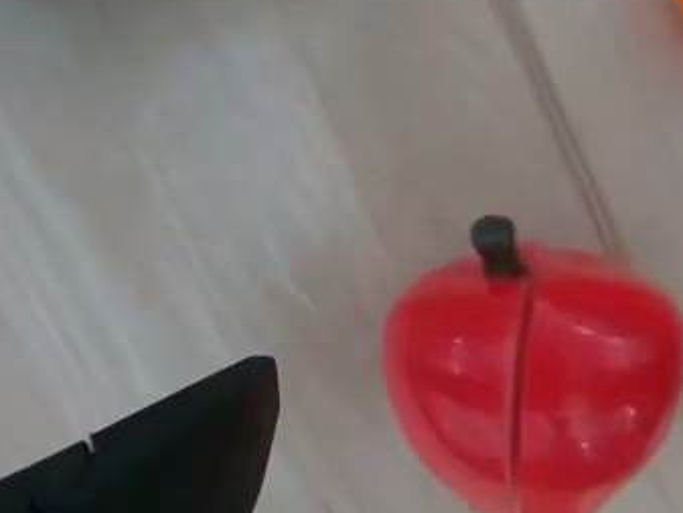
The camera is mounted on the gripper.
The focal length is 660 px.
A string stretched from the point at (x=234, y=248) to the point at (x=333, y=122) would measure 0.04 m.
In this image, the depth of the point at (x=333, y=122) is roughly 0.16 m.
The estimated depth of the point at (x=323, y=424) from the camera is 0.16 m.
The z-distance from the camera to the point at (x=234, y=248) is 0.16 m.
